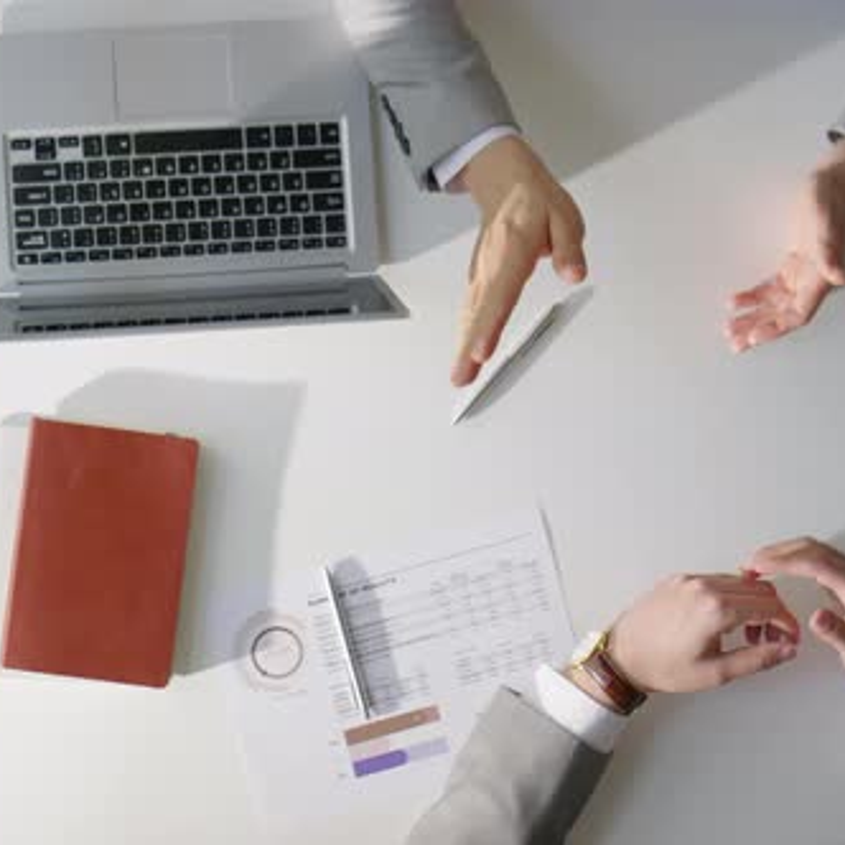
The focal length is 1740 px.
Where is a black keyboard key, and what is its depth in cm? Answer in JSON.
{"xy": [187, 141], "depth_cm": 144.1}
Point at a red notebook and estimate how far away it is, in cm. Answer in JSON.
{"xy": [100, 553], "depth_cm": 143.7}
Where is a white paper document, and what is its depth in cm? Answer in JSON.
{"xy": [400, 660], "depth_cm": 146.3}
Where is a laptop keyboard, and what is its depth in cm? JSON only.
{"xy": [176, 194], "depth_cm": 144.0}
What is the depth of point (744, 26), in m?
1.474
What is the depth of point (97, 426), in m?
1.447
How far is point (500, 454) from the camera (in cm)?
146.2
